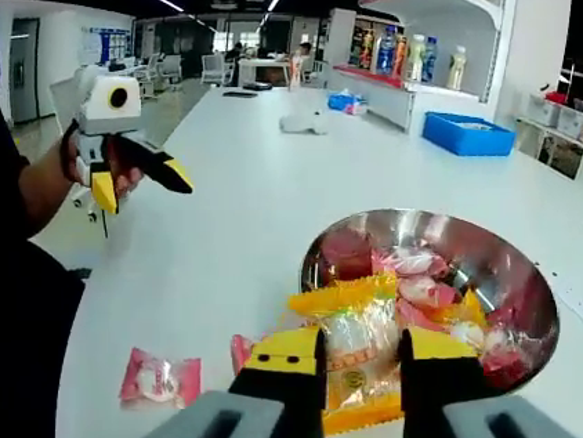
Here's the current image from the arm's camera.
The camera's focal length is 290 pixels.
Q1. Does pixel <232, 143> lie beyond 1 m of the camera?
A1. no

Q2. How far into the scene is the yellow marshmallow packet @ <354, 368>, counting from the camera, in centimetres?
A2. ~9.9 cm

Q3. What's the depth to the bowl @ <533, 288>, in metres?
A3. ~0.174 m

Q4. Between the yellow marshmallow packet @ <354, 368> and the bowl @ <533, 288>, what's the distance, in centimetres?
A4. ~18.7 cm

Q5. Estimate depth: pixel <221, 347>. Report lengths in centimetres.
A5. ~24.1 cm

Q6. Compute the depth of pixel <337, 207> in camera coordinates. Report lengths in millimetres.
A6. ~449 mm

